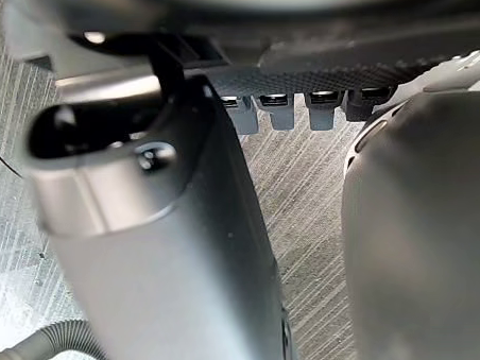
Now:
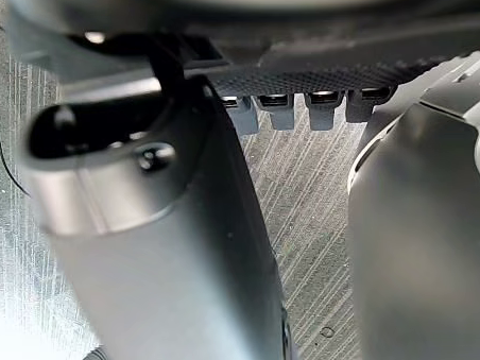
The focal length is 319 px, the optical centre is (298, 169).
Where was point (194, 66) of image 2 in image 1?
on the gripper
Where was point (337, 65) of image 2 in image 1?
on the gripper
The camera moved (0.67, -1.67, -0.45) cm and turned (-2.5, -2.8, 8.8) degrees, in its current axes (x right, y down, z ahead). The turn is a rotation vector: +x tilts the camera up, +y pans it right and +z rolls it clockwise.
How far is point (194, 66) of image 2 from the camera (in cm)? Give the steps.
Same point in image 1: it moves with the camera, so can't triangulate
Depth: about 6.4 cm
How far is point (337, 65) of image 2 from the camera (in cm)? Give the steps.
Same point in image 1: it moves with the camera, so can't triangulate
Depth: about 6.7 cm
